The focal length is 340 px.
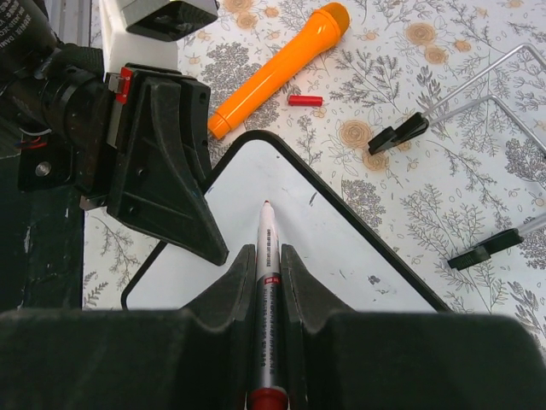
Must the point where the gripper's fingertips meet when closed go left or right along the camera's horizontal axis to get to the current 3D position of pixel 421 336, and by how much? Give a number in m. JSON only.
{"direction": "right", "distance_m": 0.016}

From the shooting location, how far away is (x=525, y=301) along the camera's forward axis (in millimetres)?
324

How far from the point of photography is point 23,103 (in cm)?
23.8

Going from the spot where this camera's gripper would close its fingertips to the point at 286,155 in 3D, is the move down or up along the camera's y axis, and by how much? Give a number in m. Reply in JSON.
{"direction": "up", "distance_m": 0.050}

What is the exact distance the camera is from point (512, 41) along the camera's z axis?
432 millimetres

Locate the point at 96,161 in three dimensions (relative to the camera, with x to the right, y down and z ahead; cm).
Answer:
(-11.0, -3.0, 20.7)

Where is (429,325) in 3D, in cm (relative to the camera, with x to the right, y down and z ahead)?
(1.6, 1.2, 3.3)

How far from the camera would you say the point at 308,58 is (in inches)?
16.56

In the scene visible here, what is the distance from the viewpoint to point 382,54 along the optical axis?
0.440 m

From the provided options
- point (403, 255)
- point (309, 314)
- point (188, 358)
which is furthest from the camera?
point (403, 255)

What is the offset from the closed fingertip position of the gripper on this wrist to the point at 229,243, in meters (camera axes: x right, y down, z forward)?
(-0.028, 0.004, 0.076)

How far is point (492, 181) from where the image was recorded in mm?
368

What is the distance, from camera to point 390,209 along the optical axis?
0.367 m

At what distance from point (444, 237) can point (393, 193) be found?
0.069 metres

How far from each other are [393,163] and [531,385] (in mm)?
379

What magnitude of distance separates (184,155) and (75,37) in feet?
1.391

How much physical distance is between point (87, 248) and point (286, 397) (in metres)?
0.371

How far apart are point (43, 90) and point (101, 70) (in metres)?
0.059

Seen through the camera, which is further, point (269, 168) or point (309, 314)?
point (269, 168)

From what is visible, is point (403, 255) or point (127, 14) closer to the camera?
point (127, 14)

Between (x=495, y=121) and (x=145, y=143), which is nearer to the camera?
(x=145, y=143)

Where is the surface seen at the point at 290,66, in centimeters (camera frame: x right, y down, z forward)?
(2.1, -17.5, 41.1)

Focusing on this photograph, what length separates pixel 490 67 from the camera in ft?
1.354

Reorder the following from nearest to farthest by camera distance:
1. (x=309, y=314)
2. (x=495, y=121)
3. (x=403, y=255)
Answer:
(x=309, y=314) < (x=403, y=255) < (x=495, y=121)

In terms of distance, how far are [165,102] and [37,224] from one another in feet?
1.008

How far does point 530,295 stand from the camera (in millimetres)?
325

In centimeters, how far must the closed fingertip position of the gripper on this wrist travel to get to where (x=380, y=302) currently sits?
8.4
